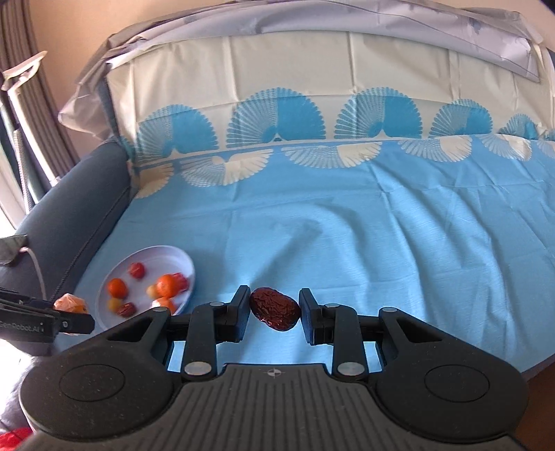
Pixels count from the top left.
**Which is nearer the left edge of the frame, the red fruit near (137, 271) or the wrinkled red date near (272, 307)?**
The red fruit

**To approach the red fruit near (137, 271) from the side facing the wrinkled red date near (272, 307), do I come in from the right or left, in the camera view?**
Right

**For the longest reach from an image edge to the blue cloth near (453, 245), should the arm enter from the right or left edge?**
Left

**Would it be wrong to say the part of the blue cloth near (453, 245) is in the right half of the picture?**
No

